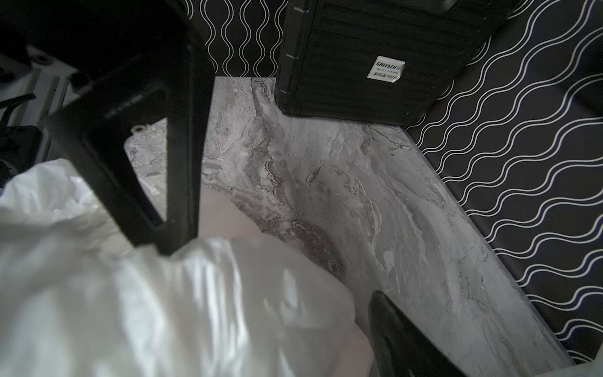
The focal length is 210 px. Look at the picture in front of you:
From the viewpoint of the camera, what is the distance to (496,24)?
14.24 inches

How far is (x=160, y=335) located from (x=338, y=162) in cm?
40.5

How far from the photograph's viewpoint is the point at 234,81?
0.497 m

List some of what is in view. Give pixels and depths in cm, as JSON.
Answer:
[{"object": "black hard case", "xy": [359, 65], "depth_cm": 39.5}]

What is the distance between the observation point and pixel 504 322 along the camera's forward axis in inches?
13.39

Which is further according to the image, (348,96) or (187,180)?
(348,96)

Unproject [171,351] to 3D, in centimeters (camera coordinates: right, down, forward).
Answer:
(-3.8, 4.9, 6.6)

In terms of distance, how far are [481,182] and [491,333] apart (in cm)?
26.4

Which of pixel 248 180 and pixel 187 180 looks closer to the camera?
pixel 187 180

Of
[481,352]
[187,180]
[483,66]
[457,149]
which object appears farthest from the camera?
[457,149]

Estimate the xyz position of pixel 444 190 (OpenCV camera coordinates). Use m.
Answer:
(0.339, 0.013, 0.467)

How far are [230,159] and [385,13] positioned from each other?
0.335m

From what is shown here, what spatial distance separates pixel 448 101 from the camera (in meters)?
0.480

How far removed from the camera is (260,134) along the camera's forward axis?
43.0 cm

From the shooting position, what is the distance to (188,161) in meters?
0.086

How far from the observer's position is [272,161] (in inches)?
15.76

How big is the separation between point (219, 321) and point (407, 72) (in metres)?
0.494

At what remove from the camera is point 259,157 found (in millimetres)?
400
